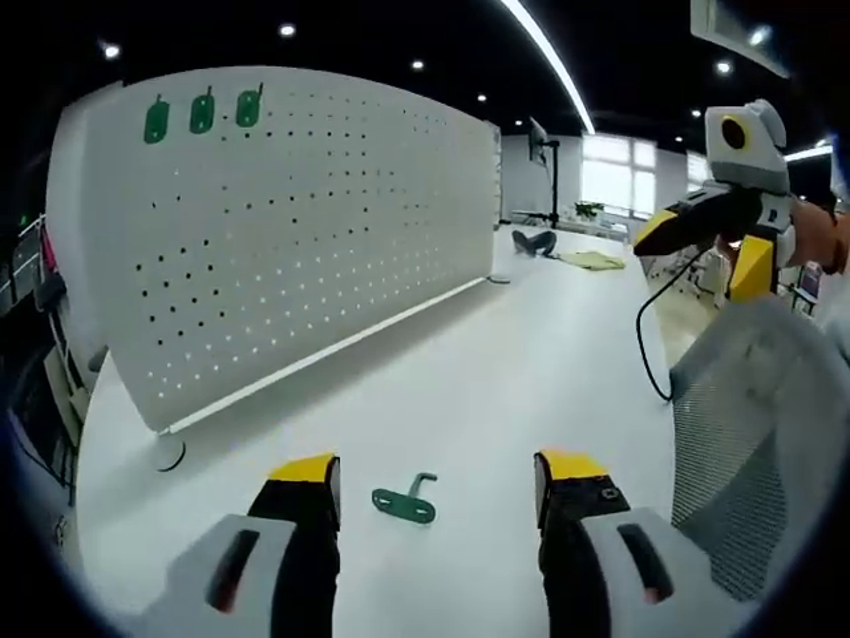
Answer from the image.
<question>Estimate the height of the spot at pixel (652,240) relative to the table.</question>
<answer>0.180 metres</answer>
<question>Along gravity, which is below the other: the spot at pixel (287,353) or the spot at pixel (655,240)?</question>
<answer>the spot at pixel (287,353)</answer>
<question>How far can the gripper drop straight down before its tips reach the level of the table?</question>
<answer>0.091 metres</answer>
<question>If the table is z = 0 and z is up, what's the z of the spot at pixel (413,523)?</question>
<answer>0.000 metres</answer>
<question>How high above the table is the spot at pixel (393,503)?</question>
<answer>0.017 metres</answer>
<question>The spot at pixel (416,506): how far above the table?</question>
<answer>0.018 metres</answer>
